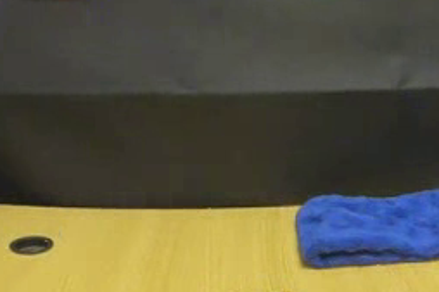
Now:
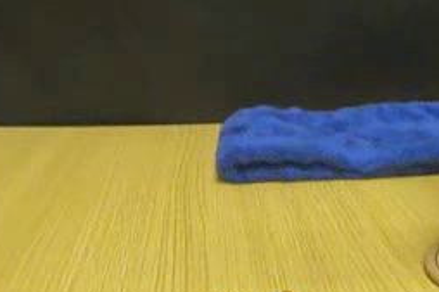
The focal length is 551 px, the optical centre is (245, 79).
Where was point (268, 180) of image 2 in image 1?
[347, 266]
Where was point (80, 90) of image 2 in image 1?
[167, 178]
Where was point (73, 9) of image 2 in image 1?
[161, 107]
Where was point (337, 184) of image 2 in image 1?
[404, 269]
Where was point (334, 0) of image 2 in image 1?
[395, 99]
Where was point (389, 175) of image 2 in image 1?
out of view
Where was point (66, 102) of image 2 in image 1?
[154, 188]
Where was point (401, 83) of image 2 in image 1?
out of view
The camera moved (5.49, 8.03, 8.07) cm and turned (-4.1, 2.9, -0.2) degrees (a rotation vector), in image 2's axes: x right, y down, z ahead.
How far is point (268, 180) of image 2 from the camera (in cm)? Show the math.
Match in image 1: (347, 266)
Lens distortion: too large to triangulate
Depth by eye: about 46.2 cm
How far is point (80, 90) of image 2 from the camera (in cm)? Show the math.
Match in image 1: (167, 178)
Lens distortion: too large to triangulate
Depth by eye: about 62.4 cm
